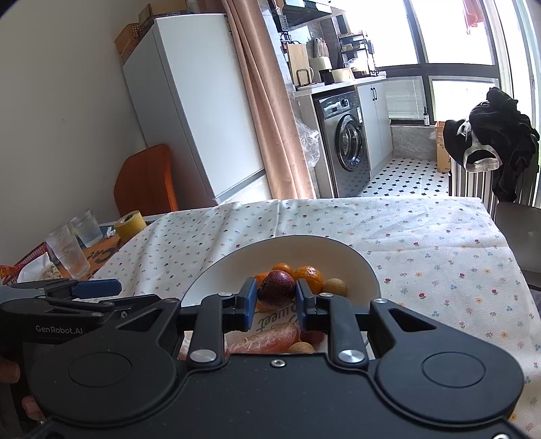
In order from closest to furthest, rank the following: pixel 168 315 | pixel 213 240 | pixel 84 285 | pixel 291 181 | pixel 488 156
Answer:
pixel 168 315 → pixel 84 285 → pixel 213 240 → pixel 488 156 → pixel 291 181

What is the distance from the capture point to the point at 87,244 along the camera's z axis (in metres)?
0.609

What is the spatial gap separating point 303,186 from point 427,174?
139.9cm

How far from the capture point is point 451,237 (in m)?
0.275

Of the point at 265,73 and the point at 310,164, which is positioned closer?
the point at 265,73

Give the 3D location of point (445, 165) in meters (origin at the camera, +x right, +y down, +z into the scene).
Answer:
(1.519, -0.517, 1.869)

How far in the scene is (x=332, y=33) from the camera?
2.118 meters

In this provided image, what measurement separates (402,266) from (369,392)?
25.8cm

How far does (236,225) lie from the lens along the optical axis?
1.461 ft

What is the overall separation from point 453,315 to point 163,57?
3.819 feet

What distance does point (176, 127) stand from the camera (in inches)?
38.80

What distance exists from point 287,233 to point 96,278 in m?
0.397

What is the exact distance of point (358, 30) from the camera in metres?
2.031

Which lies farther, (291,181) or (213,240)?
(291,181)

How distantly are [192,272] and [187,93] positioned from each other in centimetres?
82.8

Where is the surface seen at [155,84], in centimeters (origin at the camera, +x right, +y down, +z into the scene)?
(-55.2, -62.5, 91.4)

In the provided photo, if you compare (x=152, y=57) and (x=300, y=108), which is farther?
(x=300, y=108)

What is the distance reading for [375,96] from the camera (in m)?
2.043

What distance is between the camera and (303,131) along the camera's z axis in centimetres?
138.4

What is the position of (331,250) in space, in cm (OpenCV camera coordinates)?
(6.1, 3.1, 27.9)

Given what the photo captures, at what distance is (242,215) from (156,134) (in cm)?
96.2

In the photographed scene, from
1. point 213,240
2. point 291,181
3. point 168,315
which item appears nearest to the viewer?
point 168,315

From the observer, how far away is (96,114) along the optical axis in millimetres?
1016
